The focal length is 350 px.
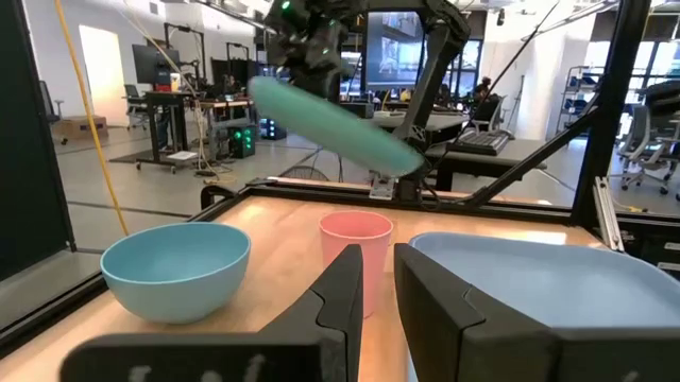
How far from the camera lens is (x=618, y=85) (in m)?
0.604

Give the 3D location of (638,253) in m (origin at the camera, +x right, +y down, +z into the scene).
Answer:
(0.585, 0.117, 0.675)

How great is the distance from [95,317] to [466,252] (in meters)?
0.507

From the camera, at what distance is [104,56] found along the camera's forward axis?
4.328 meters

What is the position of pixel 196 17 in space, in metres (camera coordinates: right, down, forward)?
(-1.962, -2.367, 4.558)

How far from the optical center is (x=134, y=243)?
39.6 cm

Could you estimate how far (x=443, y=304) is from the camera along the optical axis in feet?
0.219

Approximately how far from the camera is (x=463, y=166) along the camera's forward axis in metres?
1.067

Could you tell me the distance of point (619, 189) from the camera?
138.49 inches

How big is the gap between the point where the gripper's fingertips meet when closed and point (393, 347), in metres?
0.270

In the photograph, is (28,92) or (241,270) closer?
(241,270)

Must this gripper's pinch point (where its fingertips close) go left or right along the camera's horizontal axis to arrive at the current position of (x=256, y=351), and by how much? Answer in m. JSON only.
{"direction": "left", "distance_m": 0.019}

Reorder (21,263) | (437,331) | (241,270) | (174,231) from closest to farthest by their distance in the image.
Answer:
(437,331) → (241,270) → (174,231) → (21,263)

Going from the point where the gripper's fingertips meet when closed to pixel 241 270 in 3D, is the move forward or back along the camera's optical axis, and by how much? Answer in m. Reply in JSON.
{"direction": "forward", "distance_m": 0.251}

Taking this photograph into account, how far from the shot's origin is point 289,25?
0.549m

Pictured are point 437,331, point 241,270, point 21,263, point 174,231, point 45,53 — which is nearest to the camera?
point 437,331

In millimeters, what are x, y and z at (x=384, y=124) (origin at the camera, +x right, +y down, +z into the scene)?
(137, -232, 1147)

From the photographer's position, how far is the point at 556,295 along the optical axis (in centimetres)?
44.4

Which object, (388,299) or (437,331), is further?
(388,299)

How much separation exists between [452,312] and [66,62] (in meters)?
5.250

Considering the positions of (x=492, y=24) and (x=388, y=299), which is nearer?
(x=388, y=299)

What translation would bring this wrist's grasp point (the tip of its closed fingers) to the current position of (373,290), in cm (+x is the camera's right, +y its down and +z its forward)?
(2.4, 8.7, 27.2)

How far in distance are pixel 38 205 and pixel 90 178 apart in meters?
1.789

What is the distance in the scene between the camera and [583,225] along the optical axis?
0.674m

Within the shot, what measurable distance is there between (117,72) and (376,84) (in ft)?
15.108

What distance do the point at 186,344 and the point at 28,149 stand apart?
244.4 centimetres

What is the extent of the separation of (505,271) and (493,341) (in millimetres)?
509
